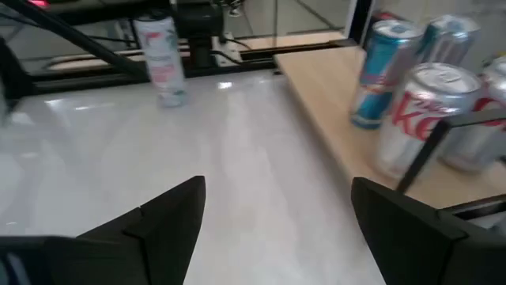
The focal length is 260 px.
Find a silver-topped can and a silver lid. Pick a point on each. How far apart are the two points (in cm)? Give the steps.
Silver-topped can: pixel (451, 35), depth ≈ 30.4 cm
Silver lid: pixel (396, 28), depth ≈ 31.0 cm
Gap across the image ≈ 6.4 cm
Depth gap = 31.0 - 30.4 = 0.6 cm
Distance = √(gap across the image² + depth gap²) = √(6.4² + 0.6²) = 6.4 cm
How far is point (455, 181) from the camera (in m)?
0.310
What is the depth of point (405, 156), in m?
0.283
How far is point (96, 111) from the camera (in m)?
0.505
